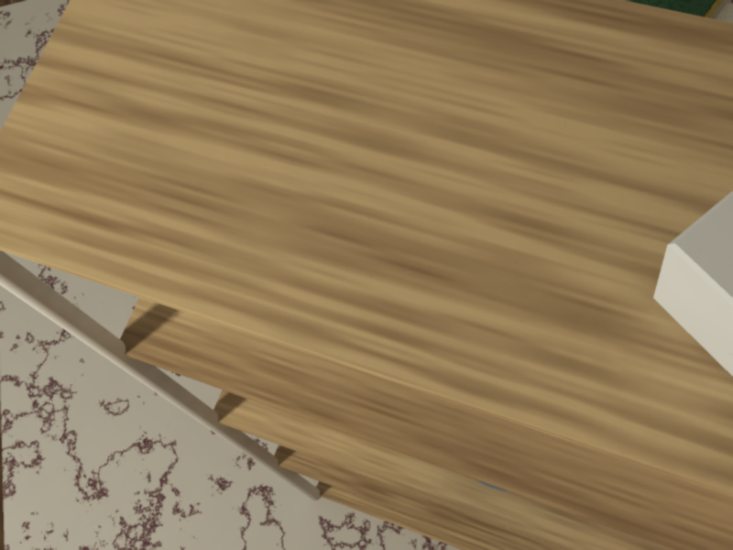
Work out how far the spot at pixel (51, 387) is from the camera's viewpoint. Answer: About 1081mm
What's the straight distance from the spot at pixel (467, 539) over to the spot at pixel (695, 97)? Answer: About 665mm
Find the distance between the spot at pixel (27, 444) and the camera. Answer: About 1063mm
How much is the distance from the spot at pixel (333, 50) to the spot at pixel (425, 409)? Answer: About 192mm
